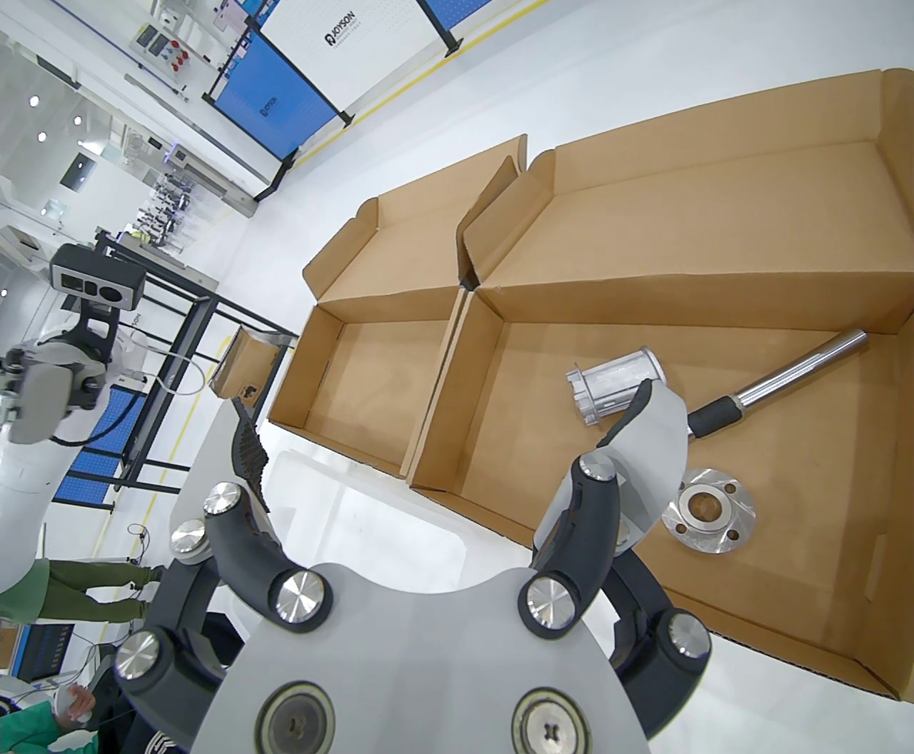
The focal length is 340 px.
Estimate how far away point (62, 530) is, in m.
3.170
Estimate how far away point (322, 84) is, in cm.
297.5
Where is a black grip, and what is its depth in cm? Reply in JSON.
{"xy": [716, 416], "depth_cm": 23.2}
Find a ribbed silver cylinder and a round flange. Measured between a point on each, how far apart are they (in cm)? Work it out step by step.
Ribbed silver cylinder: at (614, 380), depth ≈ 25.8 cm
Round flange: at (707, 510), depth ≈ 21.5 cm
Offset across the image ≈ 9.6 cm
Depth offset = 25.8 - 21.5 = 4.3 cm
Distance = √(offset across the image² + depth offset²) = √(9.6² + 4.3²) = 10.5 cm
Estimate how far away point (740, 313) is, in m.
0.238
